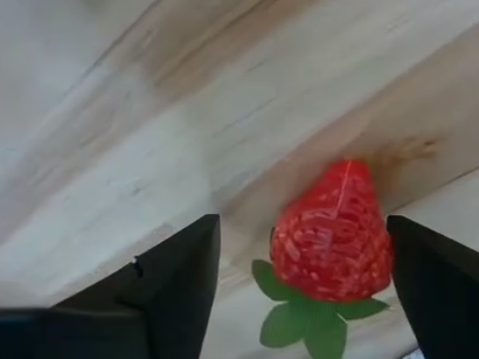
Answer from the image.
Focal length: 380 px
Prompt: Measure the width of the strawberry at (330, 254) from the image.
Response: ~2.7 centimetres.

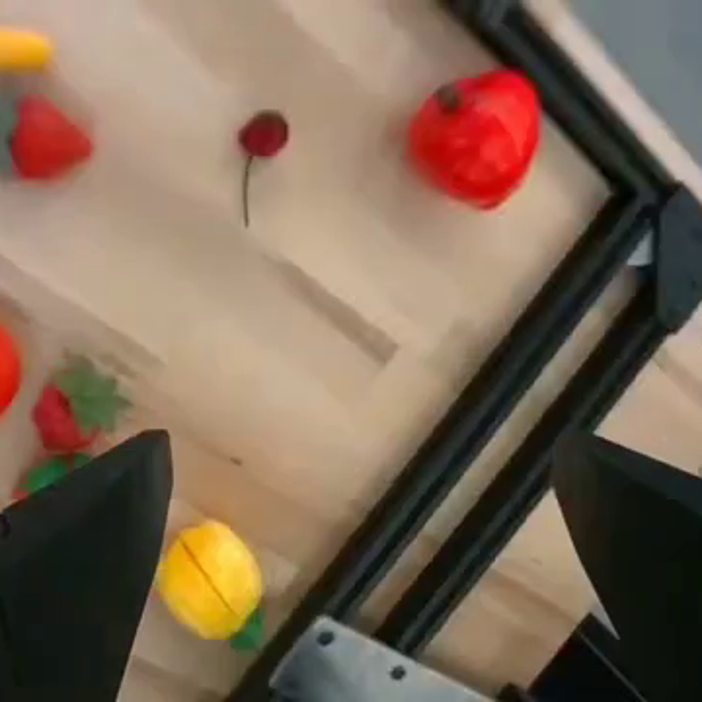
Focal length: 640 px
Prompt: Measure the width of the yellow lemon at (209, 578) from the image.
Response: ~5.1 centimetres.

